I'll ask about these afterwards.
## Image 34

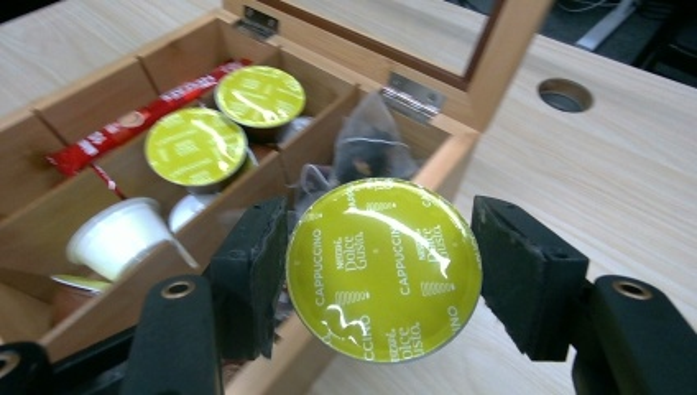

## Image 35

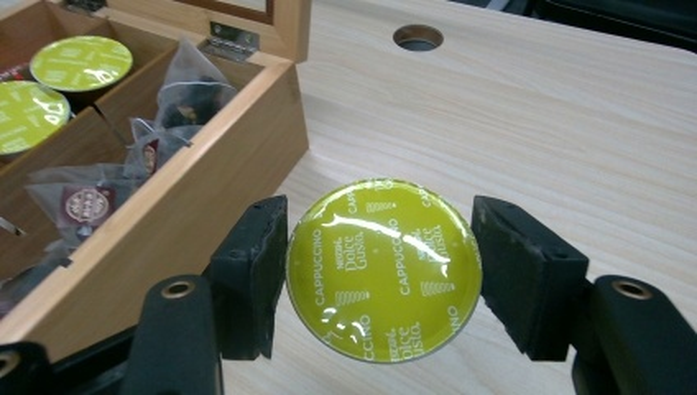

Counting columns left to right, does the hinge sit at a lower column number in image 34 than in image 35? no
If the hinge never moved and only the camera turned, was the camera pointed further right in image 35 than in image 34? yes
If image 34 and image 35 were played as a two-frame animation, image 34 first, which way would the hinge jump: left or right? left
